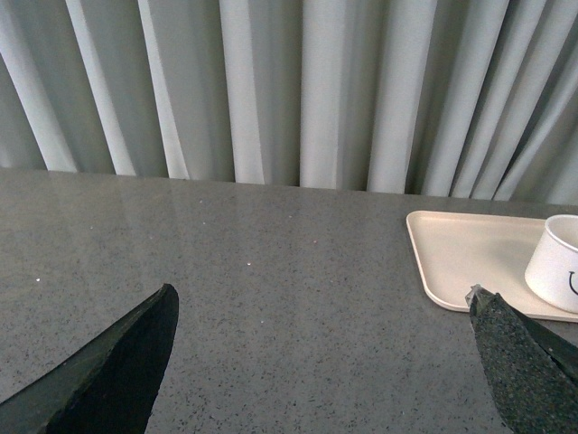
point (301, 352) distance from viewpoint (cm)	38
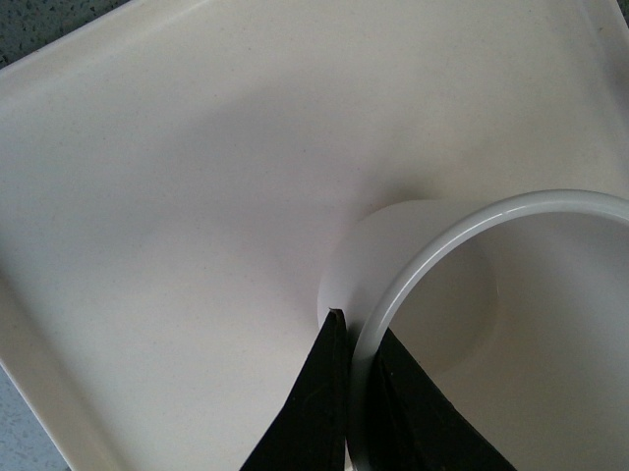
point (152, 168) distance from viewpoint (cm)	17
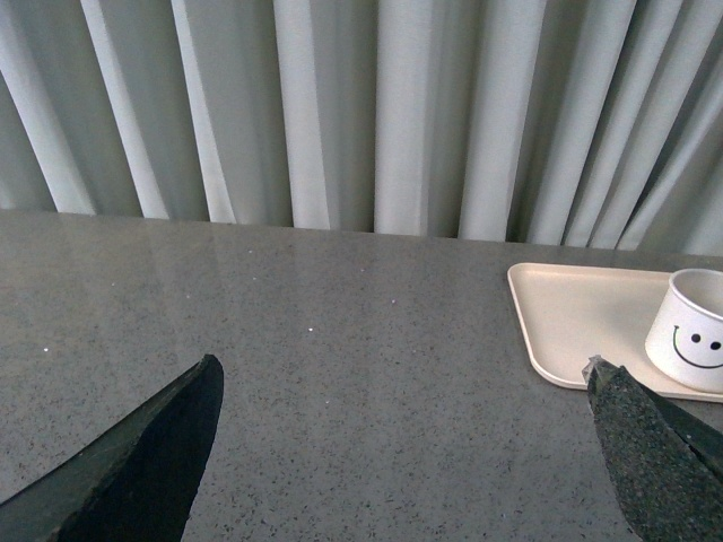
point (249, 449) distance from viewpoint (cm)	36
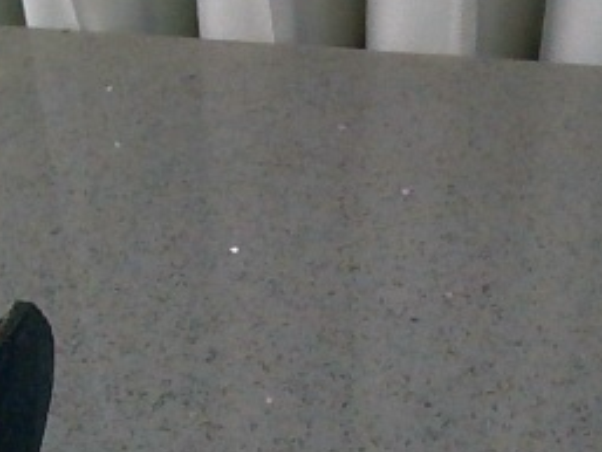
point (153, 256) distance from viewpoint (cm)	51
